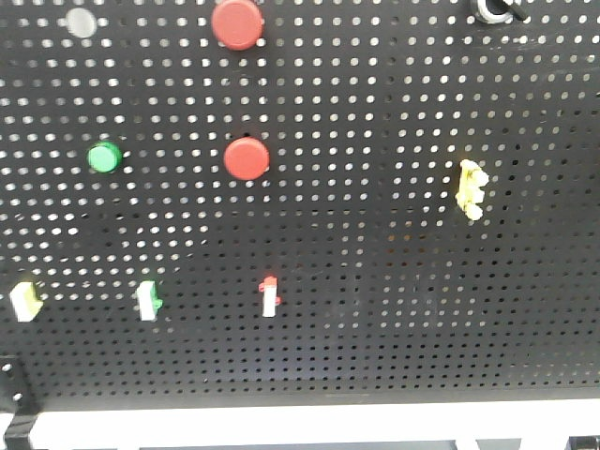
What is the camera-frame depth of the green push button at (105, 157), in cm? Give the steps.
Edges: (88, 157), (122, 157)
Real size ~ 3.0 cm
Apparent size = 122 - 88 = 34 px
Focal length ~ 460 px
Depth = focal length * real size / apparent size = 460 * 3.0 / 34 = 40.6 cm
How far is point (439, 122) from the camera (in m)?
0.421
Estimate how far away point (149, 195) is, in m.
0.439
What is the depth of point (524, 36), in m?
0.391
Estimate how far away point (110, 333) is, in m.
0.517
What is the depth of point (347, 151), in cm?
42.7
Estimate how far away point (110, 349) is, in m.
0.526
